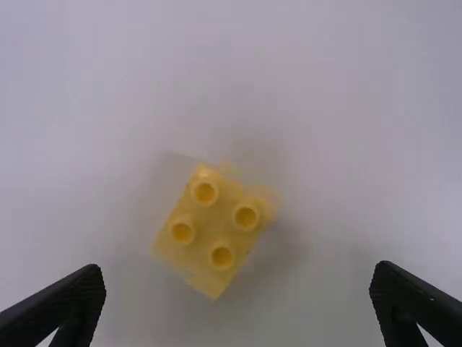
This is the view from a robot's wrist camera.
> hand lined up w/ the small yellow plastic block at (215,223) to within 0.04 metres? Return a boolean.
True
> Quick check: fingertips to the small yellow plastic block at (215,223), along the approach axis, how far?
Approximately 1.1 centimetres.
